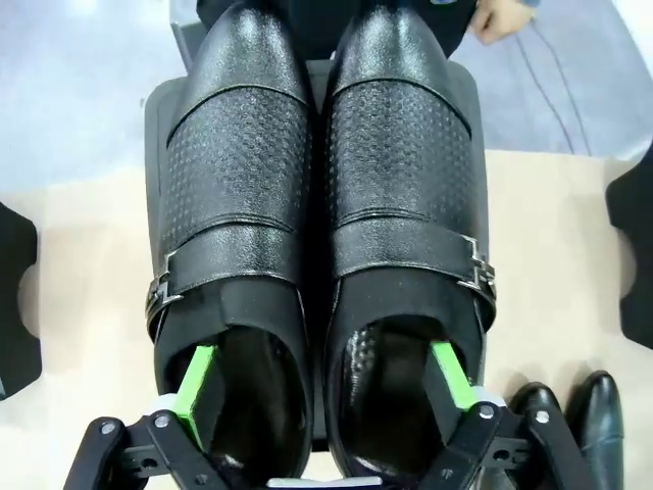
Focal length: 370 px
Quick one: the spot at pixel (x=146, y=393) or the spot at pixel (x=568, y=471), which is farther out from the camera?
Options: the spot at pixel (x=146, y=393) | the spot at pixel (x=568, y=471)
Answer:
the spot at pixel (x=146, y=393)
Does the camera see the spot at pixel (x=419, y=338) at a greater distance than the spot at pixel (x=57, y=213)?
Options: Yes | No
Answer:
No
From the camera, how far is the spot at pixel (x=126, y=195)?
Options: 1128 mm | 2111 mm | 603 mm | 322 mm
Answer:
322 mm
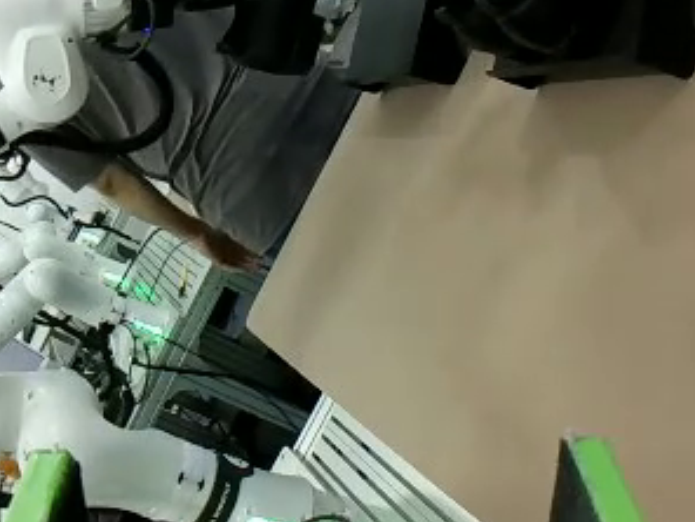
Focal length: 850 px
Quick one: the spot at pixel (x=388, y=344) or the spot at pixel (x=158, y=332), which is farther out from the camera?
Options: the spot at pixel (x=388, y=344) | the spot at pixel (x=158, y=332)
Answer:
the spot at pixel (x=158, y=332)
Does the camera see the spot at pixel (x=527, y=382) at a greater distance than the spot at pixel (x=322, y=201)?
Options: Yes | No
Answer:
No
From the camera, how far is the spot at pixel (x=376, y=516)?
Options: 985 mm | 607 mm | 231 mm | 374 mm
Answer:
985 mm
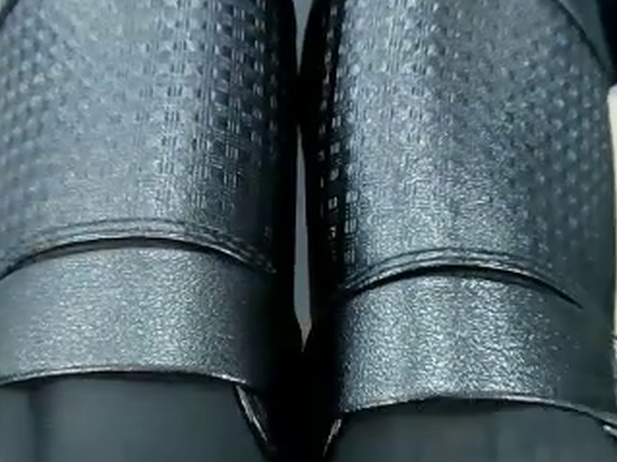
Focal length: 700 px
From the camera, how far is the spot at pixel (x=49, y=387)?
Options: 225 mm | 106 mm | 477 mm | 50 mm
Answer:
106 mm
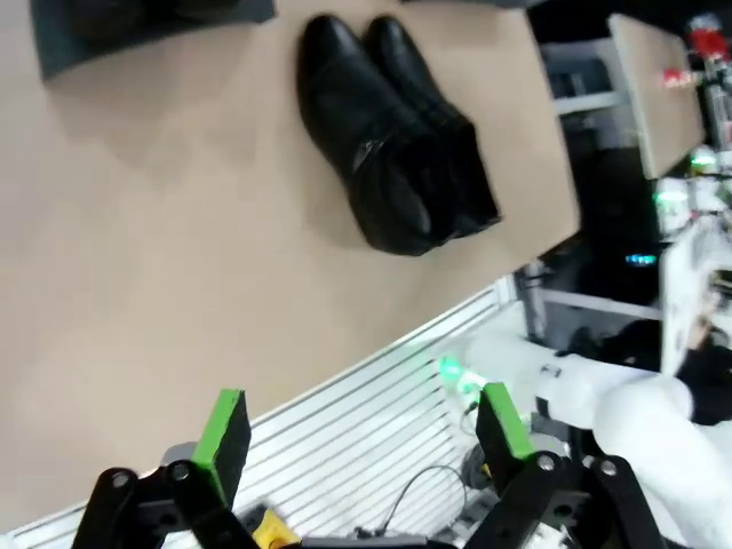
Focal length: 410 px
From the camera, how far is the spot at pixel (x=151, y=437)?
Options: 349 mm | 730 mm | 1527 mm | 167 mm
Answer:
349 mm
